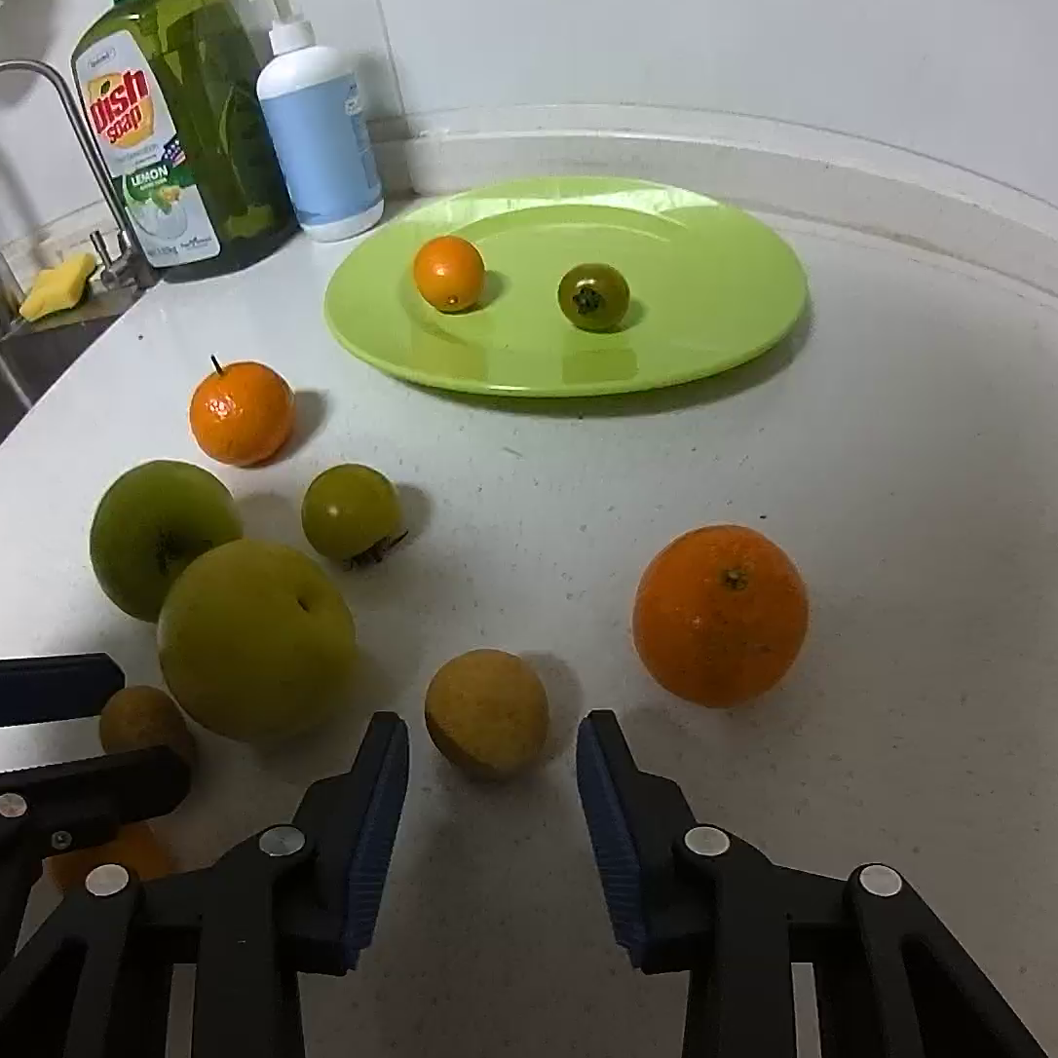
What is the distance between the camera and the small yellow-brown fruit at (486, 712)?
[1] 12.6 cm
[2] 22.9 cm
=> 1
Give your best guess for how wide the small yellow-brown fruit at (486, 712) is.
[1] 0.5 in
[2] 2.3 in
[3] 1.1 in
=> 3
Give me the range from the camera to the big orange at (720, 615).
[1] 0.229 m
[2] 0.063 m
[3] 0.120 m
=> 3
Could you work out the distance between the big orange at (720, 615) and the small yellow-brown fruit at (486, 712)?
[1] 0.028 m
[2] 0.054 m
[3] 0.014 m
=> 2
